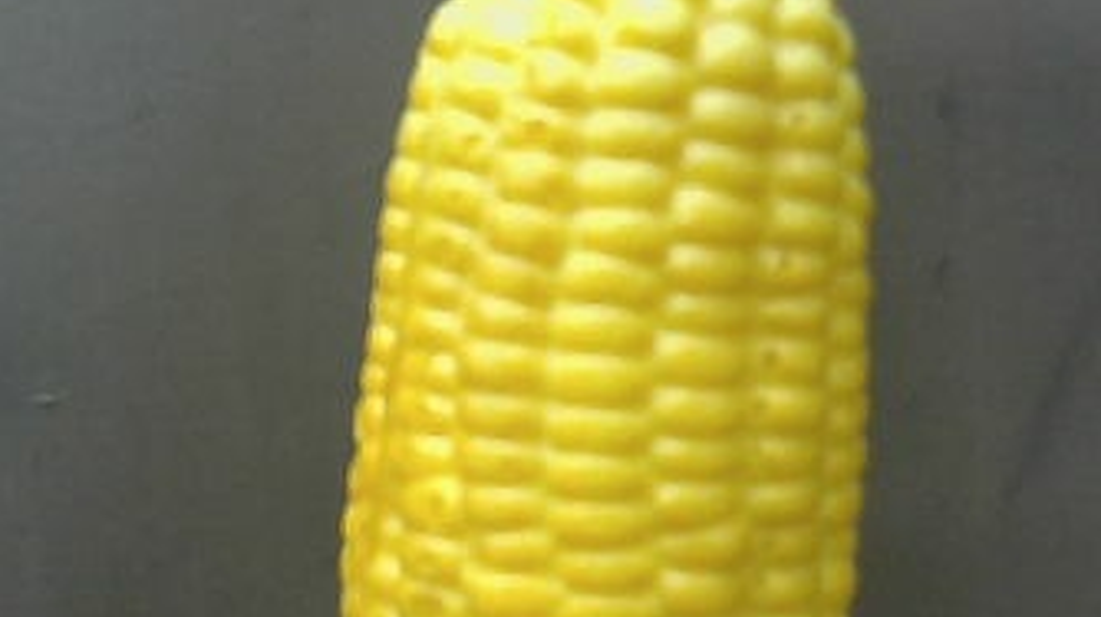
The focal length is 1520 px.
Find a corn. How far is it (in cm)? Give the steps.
Location: (614, 374)
Edges: (373, 303), (866, 346)
Apparent size = sqrt((866 - 373)^2 + (346 - 303)^2) = 495 px
Real size ≈ 4.1 cm
Distance = focal length * real size / apparent size = 1520 * 4.1 / 495 = 12.6 cm
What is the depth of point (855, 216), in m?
0.12
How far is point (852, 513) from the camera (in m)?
0.13
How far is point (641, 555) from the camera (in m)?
0.12
